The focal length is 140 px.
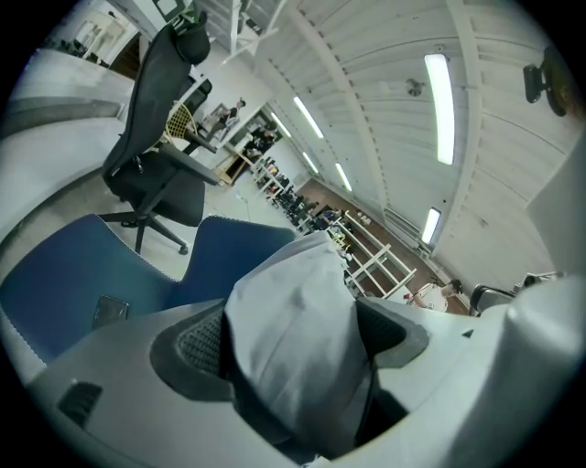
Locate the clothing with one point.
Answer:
[293,321]

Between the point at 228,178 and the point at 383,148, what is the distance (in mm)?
3046

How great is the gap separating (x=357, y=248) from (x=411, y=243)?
5.359ft

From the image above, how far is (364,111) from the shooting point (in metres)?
1.907

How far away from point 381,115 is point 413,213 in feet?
8.048

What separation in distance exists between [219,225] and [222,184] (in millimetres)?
2475

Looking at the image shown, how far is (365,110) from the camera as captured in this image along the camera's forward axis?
187.1 cm

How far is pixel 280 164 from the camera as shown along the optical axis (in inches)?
180.49

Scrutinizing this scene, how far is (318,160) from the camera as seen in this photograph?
15.569 feet

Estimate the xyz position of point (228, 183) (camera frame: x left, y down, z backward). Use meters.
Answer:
(1.081, -0.793, -2.069)

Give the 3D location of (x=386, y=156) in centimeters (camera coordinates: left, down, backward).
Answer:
(-196.0, -159.9, -241.5)

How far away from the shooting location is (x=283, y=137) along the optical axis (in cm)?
443.3

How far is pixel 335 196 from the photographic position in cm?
482.1

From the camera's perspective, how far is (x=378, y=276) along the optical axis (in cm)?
341.5

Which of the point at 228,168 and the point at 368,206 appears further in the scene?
the point at 368,206

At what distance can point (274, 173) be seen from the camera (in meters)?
4.376

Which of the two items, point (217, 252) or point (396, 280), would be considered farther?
point (396, 280)

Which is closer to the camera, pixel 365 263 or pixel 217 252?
pixel 217 252
